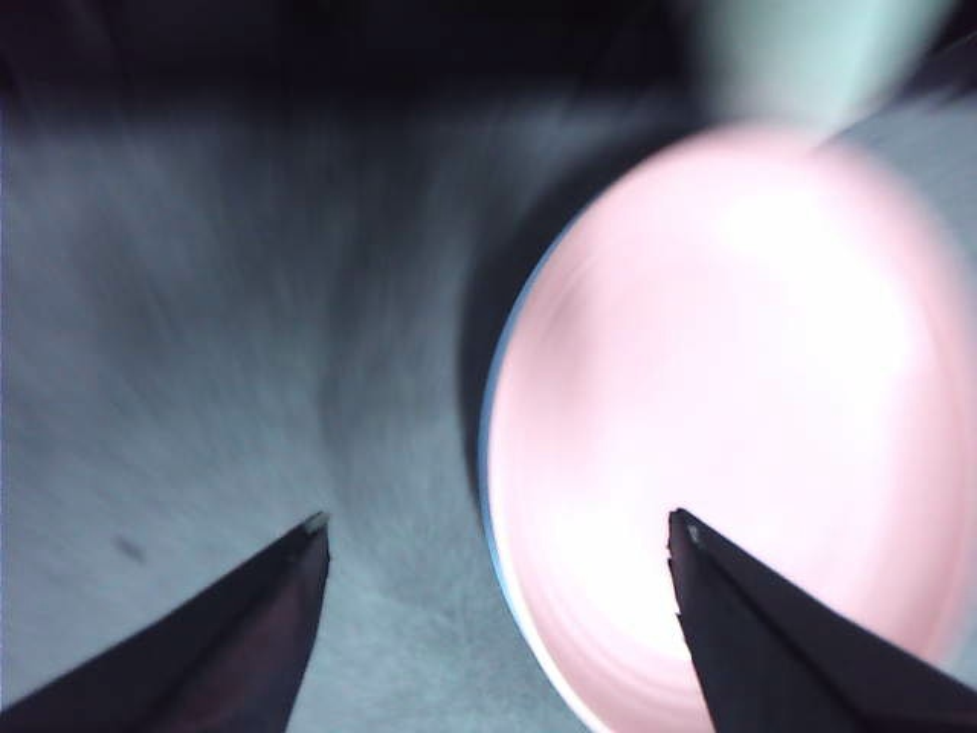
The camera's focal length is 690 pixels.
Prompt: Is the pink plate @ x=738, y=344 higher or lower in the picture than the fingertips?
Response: higher

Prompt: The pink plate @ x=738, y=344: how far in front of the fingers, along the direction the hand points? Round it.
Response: 13 centimetres

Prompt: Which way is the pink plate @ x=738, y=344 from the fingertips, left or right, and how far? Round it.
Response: right 8 centimetres

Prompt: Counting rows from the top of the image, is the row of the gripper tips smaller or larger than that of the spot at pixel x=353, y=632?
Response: smaller

